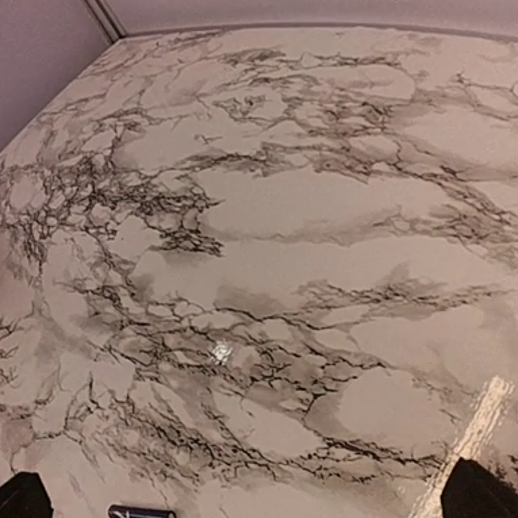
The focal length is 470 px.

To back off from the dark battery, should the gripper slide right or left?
right
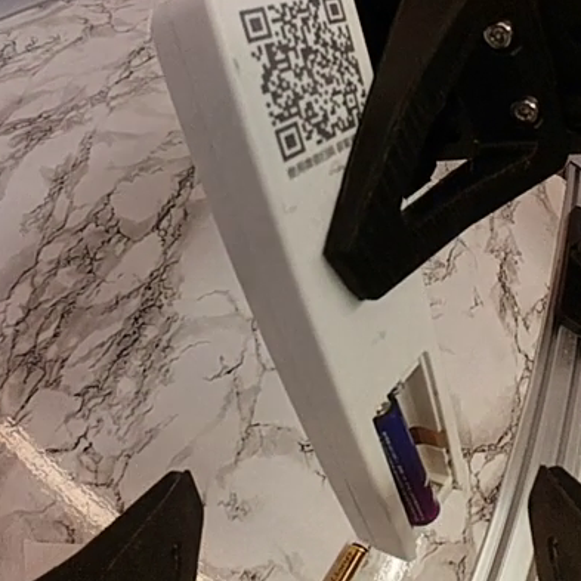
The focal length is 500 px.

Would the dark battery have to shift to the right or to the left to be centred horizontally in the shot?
left
